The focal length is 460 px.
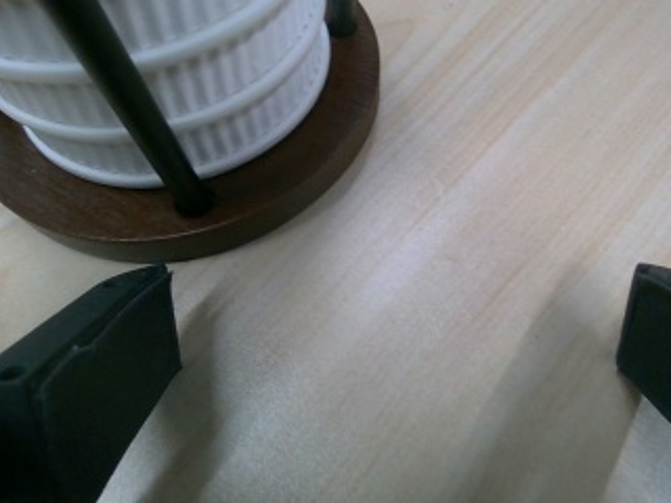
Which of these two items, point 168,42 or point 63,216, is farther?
point 63,216

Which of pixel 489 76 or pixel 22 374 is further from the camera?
pixel 489 76

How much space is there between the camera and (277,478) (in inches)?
3.46

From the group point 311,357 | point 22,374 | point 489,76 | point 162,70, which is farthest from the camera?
point 489,76

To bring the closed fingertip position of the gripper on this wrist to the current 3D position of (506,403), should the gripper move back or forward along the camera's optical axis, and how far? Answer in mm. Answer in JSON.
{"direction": "back", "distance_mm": 22}

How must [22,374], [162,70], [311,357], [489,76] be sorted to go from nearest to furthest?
1. [22,374]
2. [162,70]
3. [311,357]
4. [489,76]

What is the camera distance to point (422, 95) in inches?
5.13

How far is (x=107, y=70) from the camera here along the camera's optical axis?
6.7 centimetres

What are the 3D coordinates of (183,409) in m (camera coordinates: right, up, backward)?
(-0.031, -0.032, -0.094)

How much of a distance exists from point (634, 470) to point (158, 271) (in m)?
0.10

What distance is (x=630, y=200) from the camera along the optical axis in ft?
0.36

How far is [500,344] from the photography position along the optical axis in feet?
0.32

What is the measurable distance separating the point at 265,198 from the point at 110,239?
1.37 inches

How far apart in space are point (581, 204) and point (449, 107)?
4.4cm

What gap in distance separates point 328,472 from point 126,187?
7.6 cm

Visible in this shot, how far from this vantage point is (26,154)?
4.42 inches

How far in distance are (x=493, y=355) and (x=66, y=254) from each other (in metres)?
0.10

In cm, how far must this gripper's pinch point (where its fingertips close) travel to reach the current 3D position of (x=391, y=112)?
4.9

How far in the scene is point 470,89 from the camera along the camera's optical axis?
0.13m

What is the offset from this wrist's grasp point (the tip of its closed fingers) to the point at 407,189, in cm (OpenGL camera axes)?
(0.5, 2.3, -0.3)

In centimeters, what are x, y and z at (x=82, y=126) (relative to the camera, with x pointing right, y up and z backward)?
(-4.8, 2.4, -8.8)

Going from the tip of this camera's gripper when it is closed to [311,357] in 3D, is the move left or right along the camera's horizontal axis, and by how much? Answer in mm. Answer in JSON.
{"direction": "left", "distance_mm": 19}

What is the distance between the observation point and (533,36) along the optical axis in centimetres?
13.9

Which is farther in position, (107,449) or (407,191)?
(407,191)

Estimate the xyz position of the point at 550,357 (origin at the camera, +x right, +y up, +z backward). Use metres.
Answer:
(0.046, -0.023, -0.095)

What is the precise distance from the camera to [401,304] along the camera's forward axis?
102 millimetres

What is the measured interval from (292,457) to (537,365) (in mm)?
54
